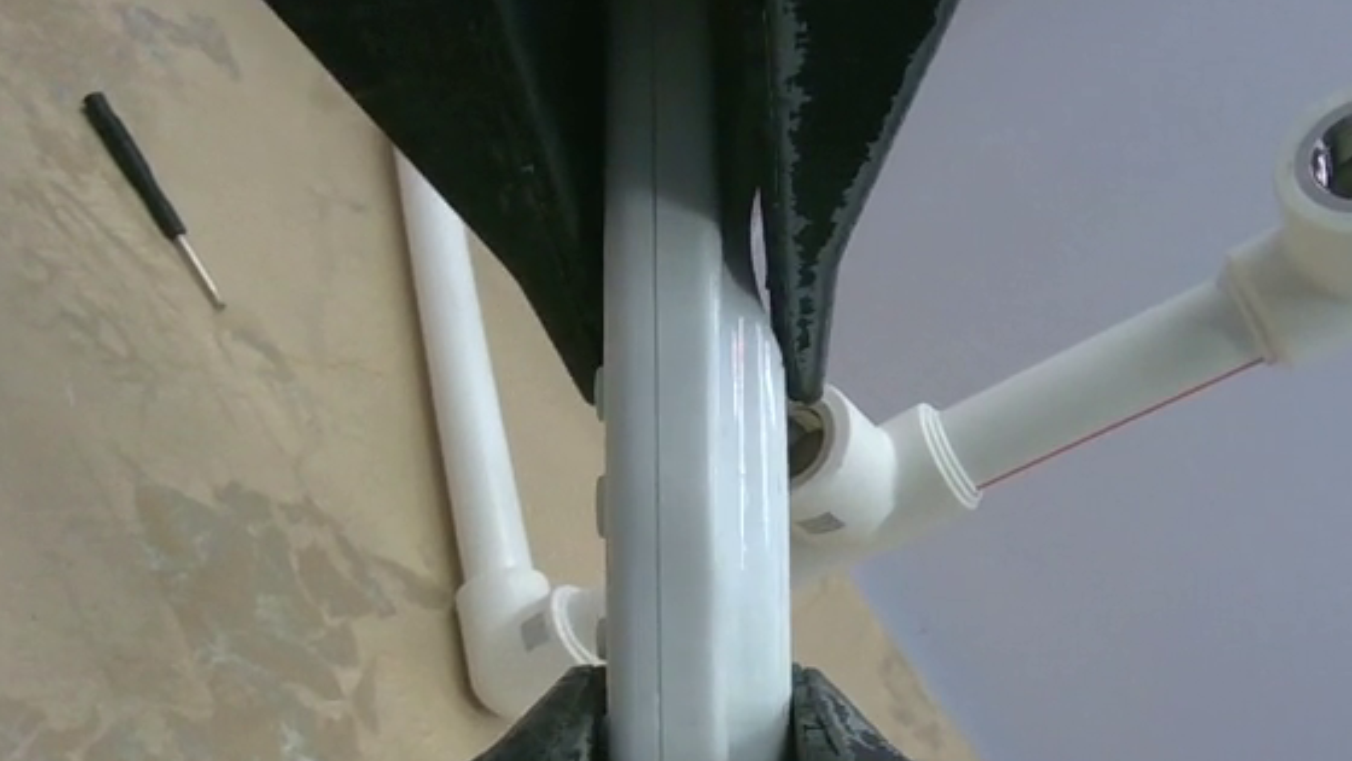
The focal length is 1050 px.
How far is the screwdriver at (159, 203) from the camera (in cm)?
33.0
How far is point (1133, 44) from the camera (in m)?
0.623
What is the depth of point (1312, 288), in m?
0.242
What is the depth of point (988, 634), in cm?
79.7
